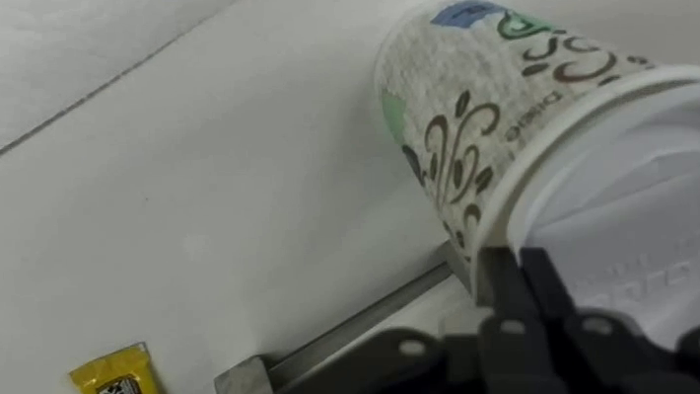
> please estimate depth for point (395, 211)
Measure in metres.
0.305 m
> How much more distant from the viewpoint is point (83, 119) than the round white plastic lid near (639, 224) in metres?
0.064 m
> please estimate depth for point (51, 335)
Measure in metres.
0.282 m
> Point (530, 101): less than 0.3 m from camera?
yes
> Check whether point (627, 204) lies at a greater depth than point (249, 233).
no
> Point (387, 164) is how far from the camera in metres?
0.291 m
